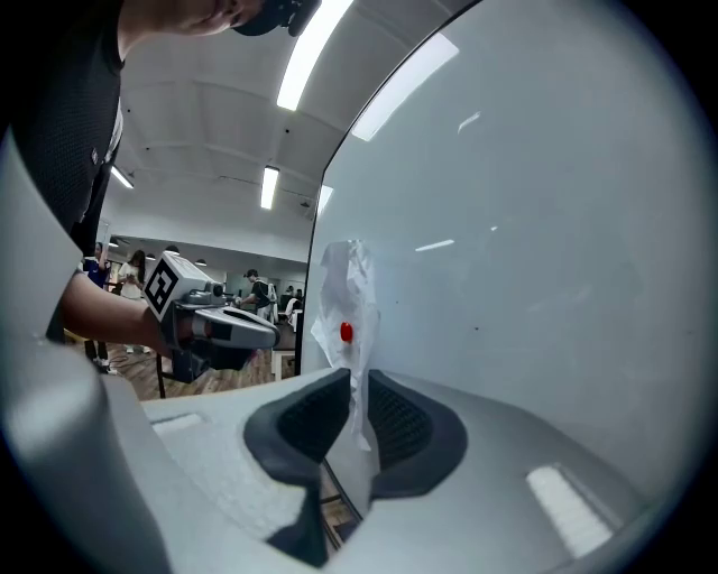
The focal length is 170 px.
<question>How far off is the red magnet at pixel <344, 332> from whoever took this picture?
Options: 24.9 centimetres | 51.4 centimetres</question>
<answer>24.9 centimetres</answer>
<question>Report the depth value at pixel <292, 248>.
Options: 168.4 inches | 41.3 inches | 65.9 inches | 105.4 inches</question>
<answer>168.4 inches</answer>
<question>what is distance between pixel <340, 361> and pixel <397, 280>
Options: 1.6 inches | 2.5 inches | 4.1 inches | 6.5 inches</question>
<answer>6.5 inches</answer>
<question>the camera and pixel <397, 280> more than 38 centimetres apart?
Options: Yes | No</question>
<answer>No</answer>
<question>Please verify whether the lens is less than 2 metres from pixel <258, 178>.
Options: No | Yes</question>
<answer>No</answer>
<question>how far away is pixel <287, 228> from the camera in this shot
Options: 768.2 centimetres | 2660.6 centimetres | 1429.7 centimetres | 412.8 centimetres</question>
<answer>412.8 centimetres</answer>
